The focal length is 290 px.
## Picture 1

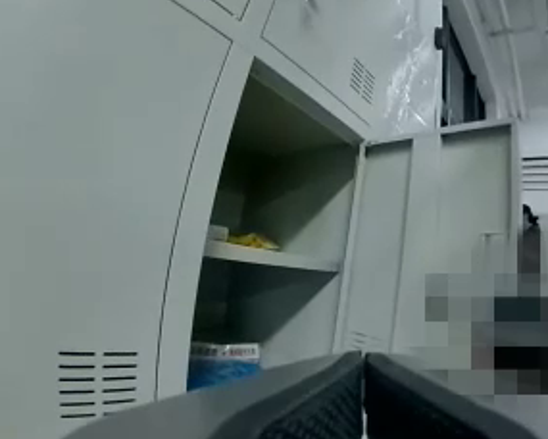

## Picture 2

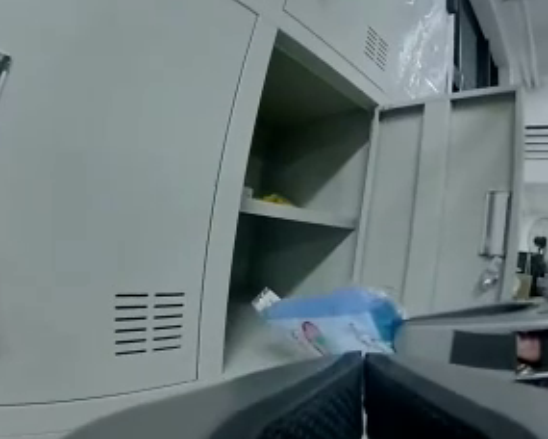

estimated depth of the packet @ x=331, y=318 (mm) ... 185
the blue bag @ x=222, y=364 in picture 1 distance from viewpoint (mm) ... 488
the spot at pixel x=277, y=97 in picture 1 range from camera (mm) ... 383
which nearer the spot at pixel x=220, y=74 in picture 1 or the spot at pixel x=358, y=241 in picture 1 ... spot at pixel x=220, y=74 in picture 1
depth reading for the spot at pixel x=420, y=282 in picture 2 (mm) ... 386
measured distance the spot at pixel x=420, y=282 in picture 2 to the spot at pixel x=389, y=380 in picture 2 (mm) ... 353
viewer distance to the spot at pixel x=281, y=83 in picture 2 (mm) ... 490
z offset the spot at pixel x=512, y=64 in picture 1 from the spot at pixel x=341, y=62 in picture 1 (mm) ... 3255
